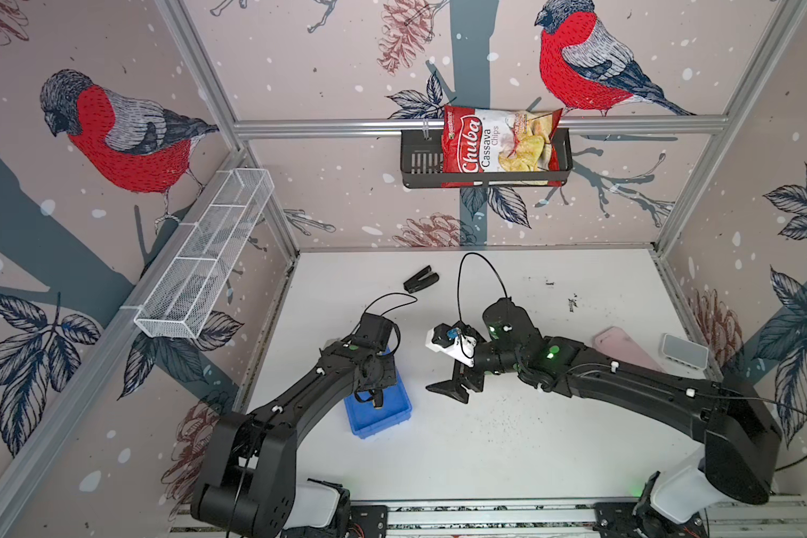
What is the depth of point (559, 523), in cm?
76.0
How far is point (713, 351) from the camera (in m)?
1.031
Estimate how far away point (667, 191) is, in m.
1.109
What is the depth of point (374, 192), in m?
1.124
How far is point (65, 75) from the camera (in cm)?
57.3
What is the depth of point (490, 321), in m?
0.609
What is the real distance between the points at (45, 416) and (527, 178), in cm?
91.7
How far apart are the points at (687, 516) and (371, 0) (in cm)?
108.5
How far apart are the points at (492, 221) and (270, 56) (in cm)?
69.4
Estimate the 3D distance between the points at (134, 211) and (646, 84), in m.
1.086
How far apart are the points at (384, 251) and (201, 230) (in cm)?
55.4
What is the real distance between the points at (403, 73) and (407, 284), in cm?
54.1
